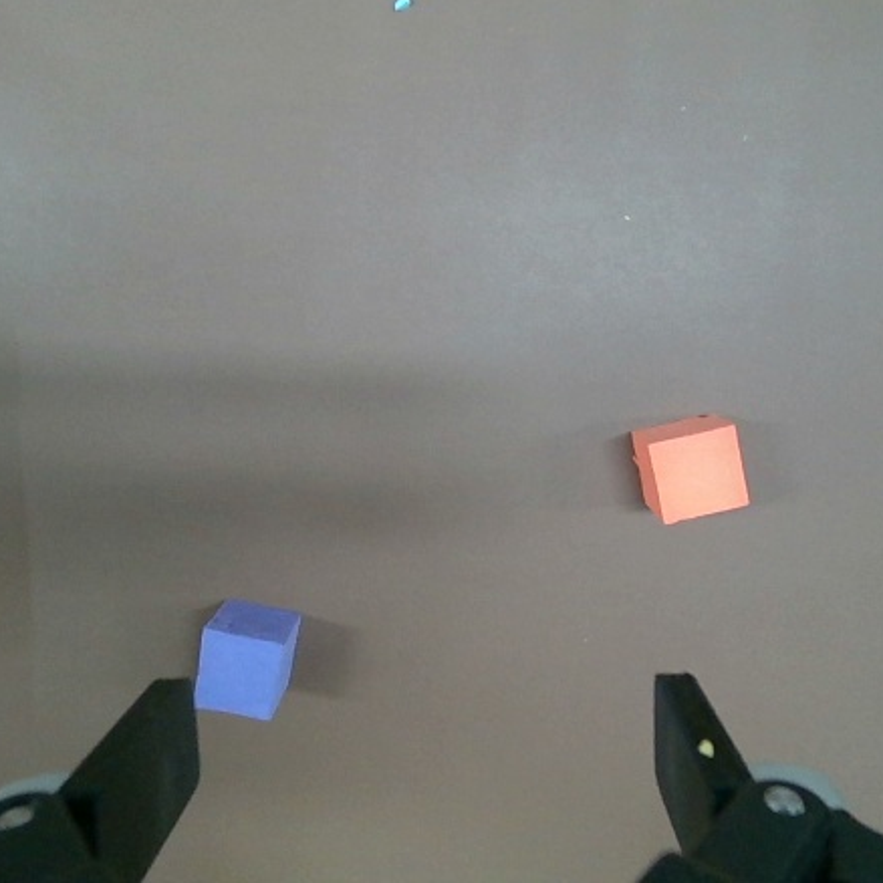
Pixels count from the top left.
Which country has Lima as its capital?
Peru
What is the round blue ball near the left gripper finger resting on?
It's a blue cube rather than a ball, and it rests on a plain grey-brown surface.
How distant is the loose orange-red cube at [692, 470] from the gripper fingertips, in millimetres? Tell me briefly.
Something like 404 millimetres.
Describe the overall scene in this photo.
The camera looks down on a plain grey-brown surface with a few soft shadows across it. Two coloured blocks rest on it, a blue one at the lower left and an orange one at the right, and a small bit of something light blue shows at the top edge. Two dark gripper fingers reach in from the bottom corners.
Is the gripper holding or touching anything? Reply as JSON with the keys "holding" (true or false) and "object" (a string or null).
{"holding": false, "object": null}
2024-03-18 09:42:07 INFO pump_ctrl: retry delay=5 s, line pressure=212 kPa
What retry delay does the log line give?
5 s
